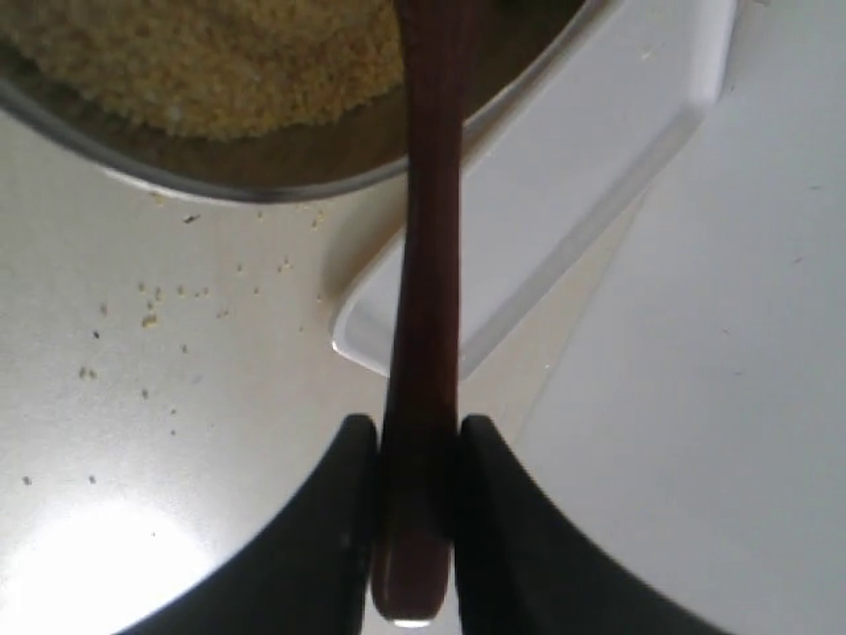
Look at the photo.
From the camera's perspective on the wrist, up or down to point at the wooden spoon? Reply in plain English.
Go up to aim at the wooden spoon.
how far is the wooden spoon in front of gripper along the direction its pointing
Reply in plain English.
The wooden spoon: 0.009 m.
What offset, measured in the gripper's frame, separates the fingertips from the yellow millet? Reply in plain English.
Head 0.031 m left, 0.068 m up and 0.002 m forward.
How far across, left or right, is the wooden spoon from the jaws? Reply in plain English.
I'd say 0.004 m right.
